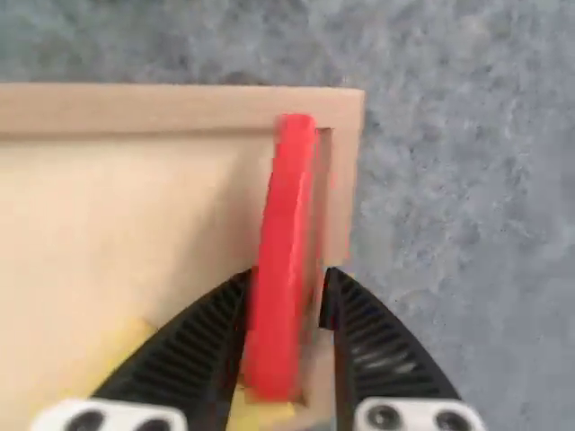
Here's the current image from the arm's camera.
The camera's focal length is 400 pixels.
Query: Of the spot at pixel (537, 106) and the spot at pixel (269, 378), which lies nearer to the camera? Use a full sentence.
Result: In the depth comparison of the spot at pixel (537, 106) and the spot at pixel (269, 378), the closer one is the spot at pixel (269, 378).
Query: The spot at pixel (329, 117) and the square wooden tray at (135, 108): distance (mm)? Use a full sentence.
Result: As the crow flies, the spot at pixel (329, 117) to the square wooden tray at (135, 108) is 49 mm.
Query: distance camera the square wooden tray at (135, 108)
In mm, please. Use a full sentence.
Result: Relative to the camera, the square wooden tray at (135, 108) sits at a depth of 89 mm.
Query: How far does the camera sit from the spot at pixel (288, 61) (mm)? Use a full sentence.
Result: In this image, the depth of the spot at pixel (288, 61) is roughly 108 mm.
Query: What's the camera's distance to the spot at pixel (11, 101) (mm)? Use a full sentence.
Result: Along the camera's viewing axis, the spot at pixel (11, 101) is 79 mm out.
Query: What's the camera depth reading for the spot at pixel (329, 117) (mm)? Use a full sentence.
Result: The camera is separated from the spot at pixel (329, 117) by 111 mm.
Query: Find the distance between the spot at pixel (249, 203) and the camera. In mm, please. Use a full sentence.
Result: Looking through the camera, the spot at pixel (249, 203) is about 116 mm away.
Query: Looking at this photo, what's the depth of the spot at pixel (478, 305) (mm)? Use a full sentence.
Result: Along the camera's viewing axis, the spot at pixel (478, 305) is 187 mm out.
